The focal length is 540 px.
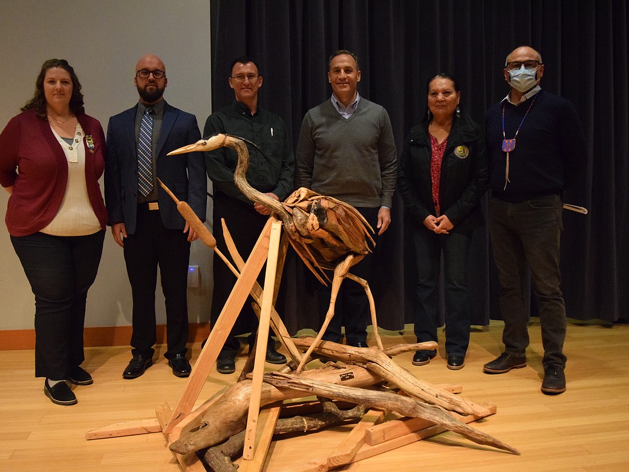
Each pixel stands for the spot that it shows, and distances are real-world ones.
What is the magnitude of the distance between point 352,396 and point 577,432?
3.25 feet

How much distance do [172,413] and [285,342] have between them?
0.55m

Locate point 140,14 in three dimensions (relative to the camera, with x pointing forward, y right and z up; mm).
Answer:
(3515, -1146, 1451)

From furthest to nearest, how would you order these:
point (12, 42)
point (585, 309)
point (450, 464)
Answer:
1. point (585, 309)
2. point (12, 42)
3. point (450, 464)

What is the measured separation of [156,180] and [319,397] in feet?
4.83

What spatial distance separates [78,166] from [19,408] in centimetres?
122

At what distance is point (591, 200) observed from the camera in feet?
13.5

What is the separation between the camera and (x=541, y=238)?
9.38 ft

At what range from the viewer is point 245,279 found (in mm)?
2180

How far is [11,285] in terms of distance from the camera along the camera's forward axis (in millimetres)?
3514

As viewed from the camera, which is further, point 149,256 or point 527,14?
point 527,14

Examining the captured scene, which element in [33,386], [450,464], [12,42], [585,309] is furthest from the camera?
[585,309]

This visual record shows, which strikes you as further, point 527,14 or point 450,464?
point 527,14

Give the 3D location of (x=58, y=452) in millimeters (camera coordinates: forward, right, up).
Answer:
(2154, -1032, -873)

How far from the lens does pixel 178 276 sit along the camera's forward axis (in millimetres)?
3097

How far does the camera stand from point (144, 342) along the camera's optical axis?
312 centimetres

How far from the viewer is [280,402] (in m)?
2.31

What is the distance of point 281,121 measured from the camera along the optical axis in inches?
128

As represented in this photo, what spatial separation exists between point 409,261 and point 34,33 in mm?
2942

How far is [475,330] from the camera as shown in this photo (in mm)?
4014

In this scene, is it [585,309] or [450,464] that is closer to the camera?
[450,464]

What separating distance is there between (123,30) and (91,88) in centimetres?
43

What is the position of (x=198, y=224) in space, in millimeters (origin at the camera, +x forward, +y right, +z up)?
(2204, -478, 48)
